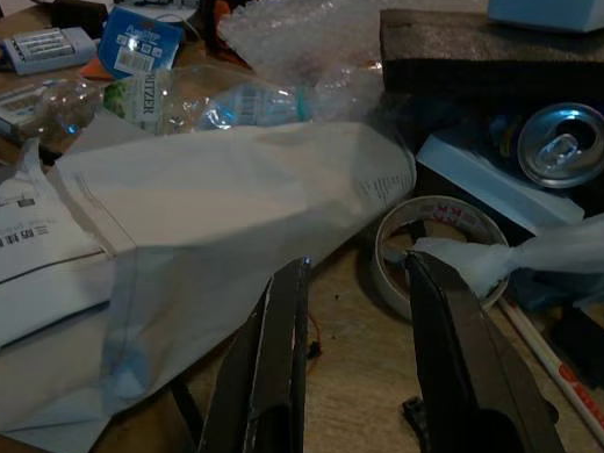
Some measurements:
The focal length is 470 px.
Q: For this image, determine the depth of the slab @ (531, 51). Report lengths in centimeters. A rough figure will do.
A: 26
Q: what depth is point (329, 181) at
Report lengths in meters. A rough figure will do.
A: 0.25
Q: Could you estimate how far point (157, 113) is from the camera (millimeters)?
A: 340
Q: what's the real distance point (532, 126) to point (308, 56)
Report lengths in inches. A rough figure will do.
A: 7
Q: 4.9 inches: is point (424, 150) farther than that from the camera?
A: Yes.
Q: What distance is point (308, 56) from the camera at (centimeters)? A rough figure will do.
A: 37
